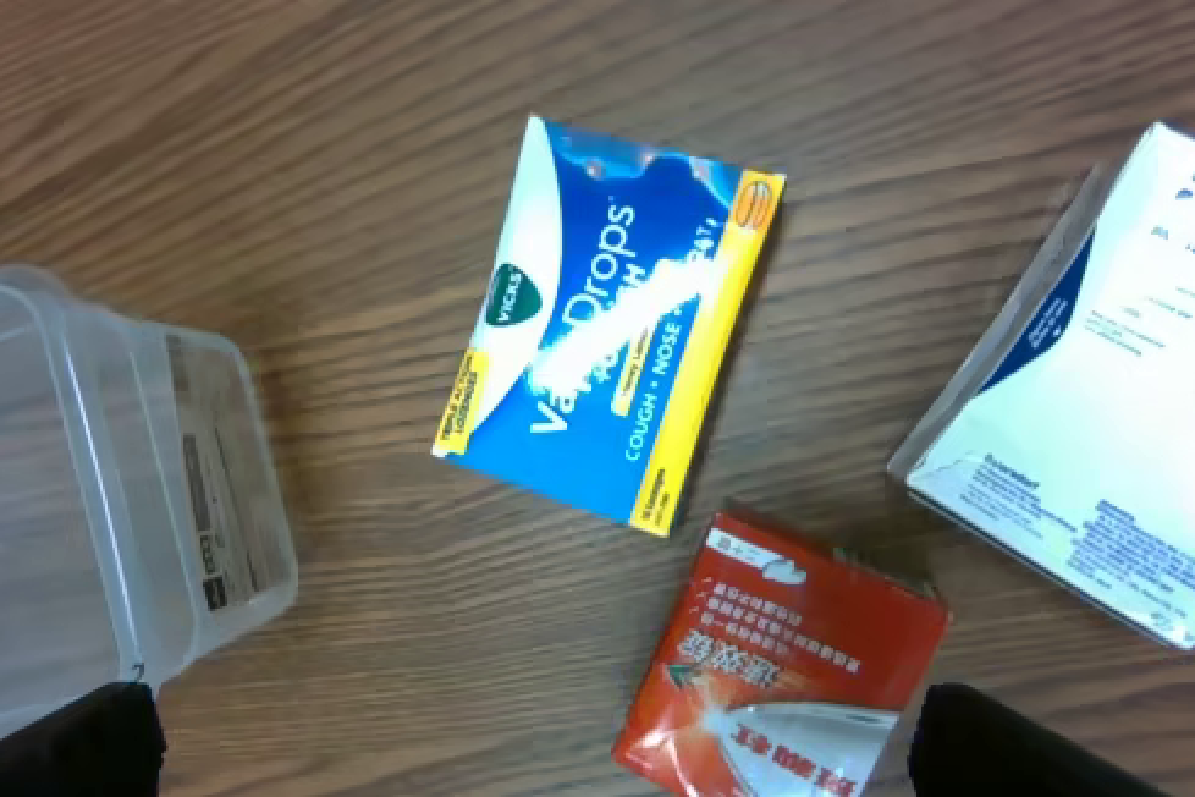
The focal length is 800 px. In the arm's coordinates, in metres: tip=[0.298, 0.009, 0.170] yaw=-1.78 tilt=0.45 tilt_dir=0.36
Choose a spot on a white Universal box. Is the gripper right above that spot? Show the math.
White Universal box: at (1110, 443)
Where the gripper would land: (653, 526)
Gap right in the picture ≈ 0.118 m
Gap up in the picture ≈ 0.029 m
Picture right, in the arm's axes = (cos(yaw), sin(yaw)) = (cos(-1.78), sin(-1.78)) = (-0.208, -0.978)
Picture up, in the arm's axes = (-sin(yaw), cos(yaw)) = (0.978, -0.208)
Move = gap right × picture right + gap up × picture up = 0.118 × (-0.208, -0.978) + 0.029 × (0.978, -0.208) = (0.004, -0.121) m
Goal = tip + move = (0.298, 0.009) + (0.004, -0.121) = (0.302, -0.112) m
Distance to move = √(0.004² + (-0.121)²) = 0.121 m
Lined up (within 0.02 m)? 0.121 ≥ 0.02, so no
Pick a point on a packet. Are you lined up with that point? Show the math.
Packet: at (802, 639)
Where the gripper would land: (653, 526)
Gap right in the picture ≈ 0.044 m
Gap up in the picture ≈ -0.030 m
Picture right, in the arm's axes = (cos(yaw), sin(yaw)) = (cos(-1.78), sin(-1.78)) = (-0.208, -0.978)
Picture up, in the arm's axes = (-sin(yaw), cos(yaw)) = (0.978, -0.208)
Move = gap right × picture right + gap up × picture up = 0.044 × (-0.208, -0.978) + (-0.030) × (0.978, -0.208) = (-0.038, -0.037) m
Goal = tip + move = (0.298, 0.009) + (-0.038, -0.037) = (0.260, -0.028) m
Distance to move = √((-0.038)² + (-0.037)²) = 0.053 m
Lined up (within 0.02 m)? 0.053 ≥ 0.02, so no
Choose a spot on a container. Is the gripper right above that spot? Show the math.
Container: at (13, 460)
Where the gripper would land: (653, 526)
Gap right in the picture ≈ -0.282 m
Gap up in the picture ≈ 0.010 m
Picture right, in the arm's axes = (cos(yaw), sin(yaw)) = (cos(-1.78), sin(-1.78)) = (-0.208, -0.978)
Picture up, in the arm's axes = (-sin(yaw), cos(yaw)) = (0.978, -0.208)
Move = gap right × picture right + gap up × picture up = -0.282 × (-0.208, -0.978) + 0.010 × (0.978, -0.208) = (0.068, 0.274) m
Goal = tip + move = (0.298, 0.009) + (0.068, 0.274) = (0.366, 0.283) m
Distance to move = √(0.068² + 0.274²) = 0.282 m
Lined up (within 0.02 m)? 0.282 ≥ 0.02, so no
